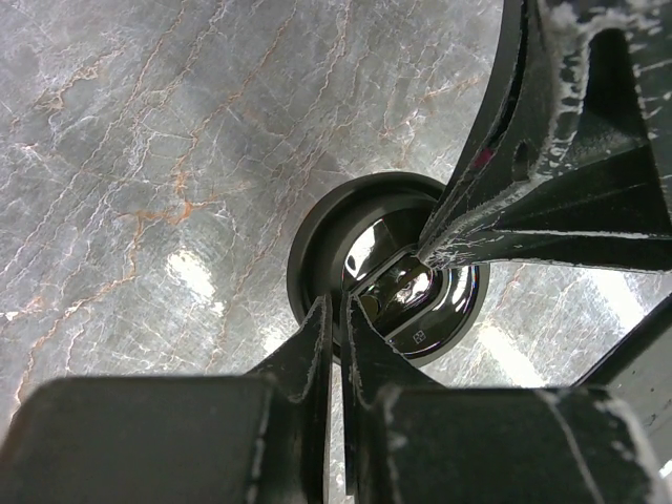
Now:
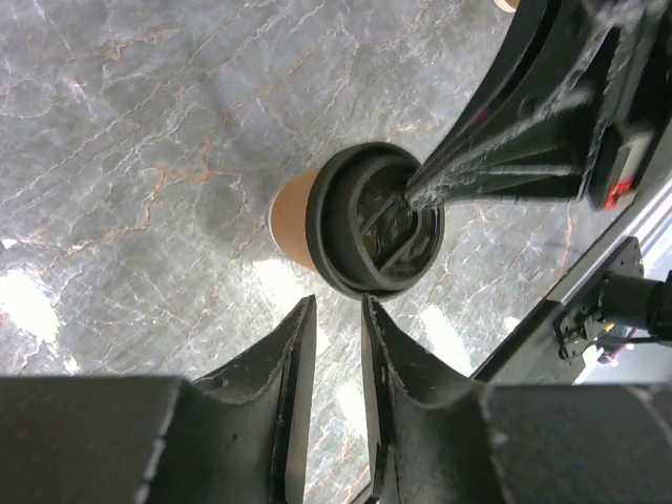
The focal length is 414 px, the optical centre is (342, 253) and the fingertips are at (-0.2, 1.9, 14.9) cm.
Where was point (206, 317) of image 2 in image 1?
[218, 357]
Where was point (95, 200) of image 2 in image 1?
[77, 260]
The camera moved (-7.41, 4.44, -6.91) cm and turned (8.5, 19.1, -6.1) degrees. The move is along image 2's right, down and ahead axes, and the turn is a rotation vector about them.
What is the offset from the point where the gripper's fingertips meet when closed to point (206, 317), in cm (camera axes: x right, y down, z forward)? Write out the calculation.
Match in image 1: (218, 357)
Lens distortion: small
Without the rotation = (218, 357) rotated by (-8.5, -19.1, 6.1) degrees = (13, 427)
Parallax in x = 13 - 206 = -193 px
Pixels from centre = 13 - 342 = -329 px
Depth = (focal length × move right - pixels from centre × move ahead) / parallax = (414 × (-7.41) - (-329) × (-6.91)) / (-193) = (-3067.74 - 2273.39) / (-193) = -5341.13 / (-193) = 27.7 cm
Right of the camera = (x - centre x) × depth / focal length = (206 - 342) × 27.7 / 414 = -9.1 cm
Down from the camera = (y - centre y) × depth / focal length = (317 - 253) × 27.7 / 414 = 4.3 cm
Offset = (right, down, depth) - fingertips = (-9.1, 4.3, 27.7) - (-0.2, 1.9, 14.9) = (-8.9, 2.4, 12.8) cm
Between the fingers? no
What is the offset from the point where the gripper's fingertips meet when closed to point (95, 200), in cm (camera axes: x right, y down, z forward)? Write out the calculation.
Match in image 1: (77, 260)
Lens distortion: small
Without the rotation = (77, 260) rotated by (-8.5, -19.1, 6.1) degrees = (-190, 288)
Parallax in x = -190 - 95 = -285 px
Pixels from centre = -190 - 342 = -532 px
Depth = (focal length × move right - pixels from centre × move ahead) / parallax = (414 × (-7.41) - (-532) × (-6.91)) / (-285) = (-3067.74 - 3676.12) / (-285) = -6743.86 / (-285) = 23.7 cm
Right of the camera ≈ -14.3 cm
Down from the camera ≈ -3.1 cm
Offset = (right, down, depth) - fingertips = (-14.3, -3.1, 23.7) - (-0.2, 1.9, 14.9) = (-14.1, -5.0, 8.8) cm
Between the fingers? no
